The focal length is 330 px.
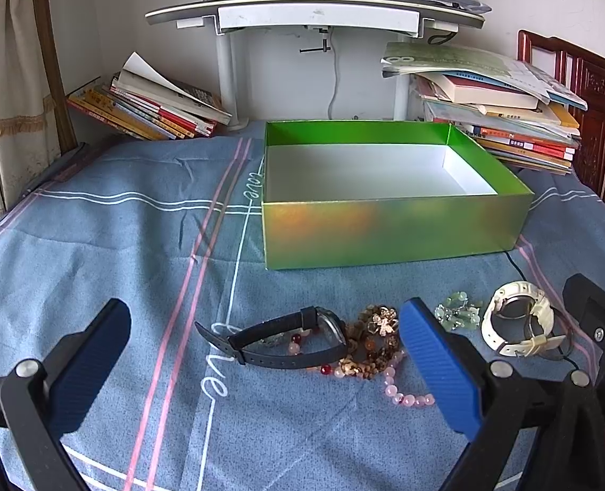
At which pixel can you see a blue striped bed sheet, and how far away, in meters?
(77, 242), 0.321 meters

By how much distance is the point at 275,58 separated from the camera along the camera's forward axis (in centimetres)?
59.3

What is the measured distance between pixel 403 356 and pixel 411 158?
31.8 cm

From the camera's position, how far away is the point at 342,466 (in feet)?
0.548

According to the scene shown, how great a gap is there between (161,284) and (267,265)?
0.100 metres

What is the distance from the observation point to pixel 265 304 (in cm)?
27.0

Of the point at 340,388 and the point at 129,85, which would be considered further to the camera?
the point at 129,85

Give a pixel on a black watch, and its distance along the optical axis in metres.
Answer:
(290, 339), 0.244 metres

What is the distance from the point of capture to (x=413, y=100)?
0.589 m

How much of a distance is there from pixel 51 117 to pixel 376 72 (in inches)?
25.43

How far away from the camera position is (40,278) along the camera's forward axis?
271mm

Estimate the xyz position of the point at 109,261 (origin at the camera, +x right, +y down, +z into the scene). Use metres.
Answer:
(-0.200, 0.022, 0.301)

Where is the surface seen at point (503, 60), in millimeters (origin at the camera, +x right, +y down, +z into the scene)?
(361, -300, 420)

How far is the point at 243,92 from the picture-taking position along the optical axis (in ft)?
2.095

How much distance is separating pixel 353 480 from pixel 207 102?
61.9 cm

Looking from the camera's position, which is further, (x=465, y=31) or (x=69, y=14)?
(x=465, y=31)

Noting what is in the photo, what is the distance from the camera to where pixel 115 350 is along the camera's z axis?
90 millimetres

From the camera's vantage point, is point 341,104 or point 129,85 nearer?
point 129,85

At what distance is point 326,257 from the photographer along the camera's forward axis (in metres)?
0.297
